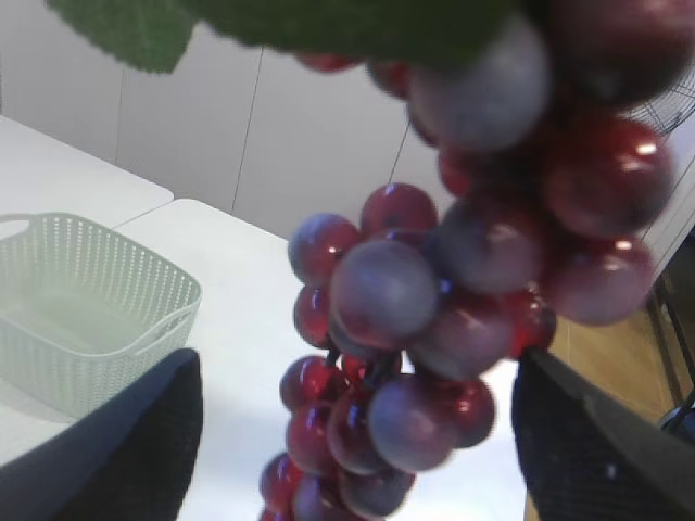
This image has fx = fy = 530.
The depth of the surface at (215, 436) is 19.2 in.
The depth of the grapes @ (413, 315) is 3.6 in.
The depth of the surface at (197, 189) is 49.2 in.
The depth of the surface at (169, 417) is 3.9 in.
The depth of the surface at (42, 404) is 18.5 in.
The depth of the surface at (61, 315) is 21.7 in.
